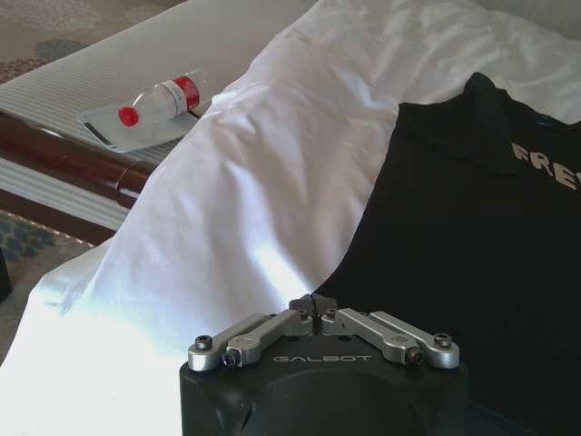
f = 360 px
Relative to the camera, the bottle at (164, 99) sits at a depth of 65.0 cm.
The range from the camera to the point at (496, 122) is 54.8 cm.
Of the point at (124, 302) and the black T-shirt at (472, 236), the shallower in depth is the point at (124, 302).
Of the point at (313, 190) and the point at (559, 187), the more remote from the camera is the point at (559, 187).
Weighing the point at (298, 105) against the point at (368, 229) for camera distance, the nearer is the point at (368, 229).
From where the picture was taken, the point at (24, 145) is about 38.2 cm away.
